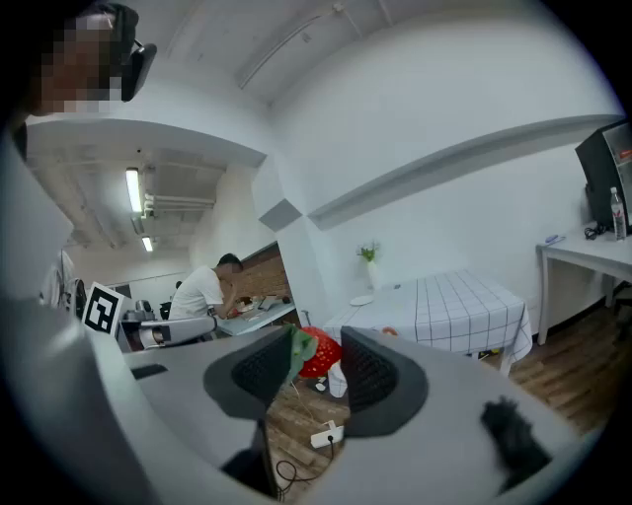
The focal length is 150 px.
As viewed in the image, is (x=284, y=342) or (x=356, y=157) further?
(x=356, y=157)

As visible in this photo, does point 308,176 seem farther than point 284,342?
Yes

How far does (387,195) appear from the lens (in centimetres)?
80.7

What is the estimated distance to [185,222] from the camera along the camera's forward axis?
2731 millimetres

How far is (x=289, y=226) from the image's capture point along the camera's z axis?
46.54 inches

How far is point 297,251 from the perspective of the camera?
117.1cm

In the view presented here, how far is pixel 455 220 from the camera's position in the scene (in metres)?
0.643

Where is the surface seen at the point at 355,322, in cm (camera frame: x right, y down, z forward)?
(19.5, 36.2, 70.5)

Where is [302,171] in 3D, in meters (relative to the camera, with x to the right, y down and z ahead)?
(-0.116, -0.624, 1.077)

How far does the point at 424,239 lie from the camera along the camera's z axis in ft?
2.551

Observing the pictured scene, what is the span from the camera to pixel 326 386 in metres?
1.057

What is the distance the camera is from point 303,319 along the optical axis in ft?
4.517

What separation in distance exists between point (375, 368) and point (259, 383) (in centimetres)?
6.6

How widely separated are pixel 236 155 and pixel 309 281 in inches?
50.15

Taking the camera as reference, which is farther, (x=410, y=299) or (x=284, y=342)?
(x=410, y=299)

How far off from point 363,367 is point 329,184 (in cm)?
103.5

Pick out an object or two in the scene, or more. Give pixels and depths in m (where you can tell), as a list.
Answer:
- power strip (323, 434)
- white plate (360, 300): 0.895 m
- red strawberry (321, 354): 0.103 m

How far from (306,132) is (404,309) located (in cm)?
137.4
